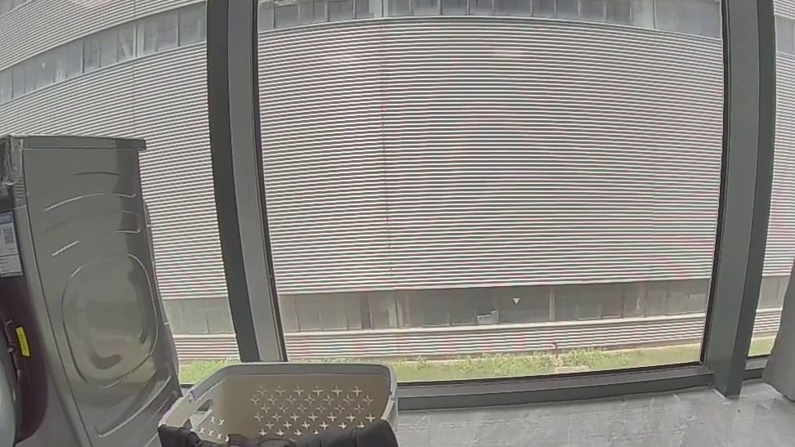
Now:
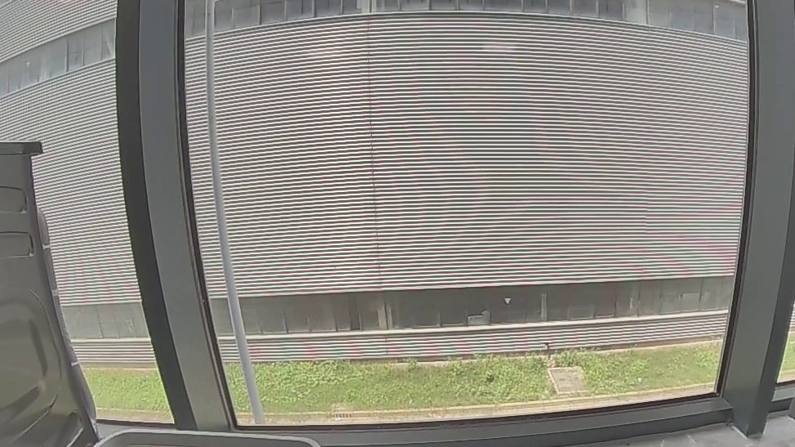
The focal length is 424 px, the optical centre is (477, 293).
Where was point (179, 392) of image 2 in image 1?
[250, 357]
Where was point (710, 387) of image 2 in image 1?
[693, 357]
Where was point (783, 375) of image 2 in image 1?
[754, 351]
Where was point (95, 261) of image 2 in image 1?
[171, 243]
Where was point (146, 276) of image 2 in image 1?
[229, 253]
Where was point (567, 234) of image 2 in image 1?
[570, 225]
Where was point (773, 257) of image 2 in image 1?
[741, 243]
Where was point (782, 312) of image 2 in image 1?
[749, 295]
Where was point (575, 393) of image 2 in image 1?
[578, 358]
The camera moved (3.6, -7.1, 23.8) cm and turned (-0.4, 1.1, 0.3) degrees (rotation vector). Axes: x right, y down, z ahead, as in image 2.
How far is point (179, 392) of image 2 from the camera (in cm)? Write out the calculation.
In image 1: (250, 357)
Lens distortion: too large to triangulate
Depth: about 84.4 cm
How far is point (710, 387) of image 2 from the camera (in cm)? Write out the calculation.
In image 1: (693, 357)
Lens distortion: too large to triangulate
Depth: about 118.0 cm
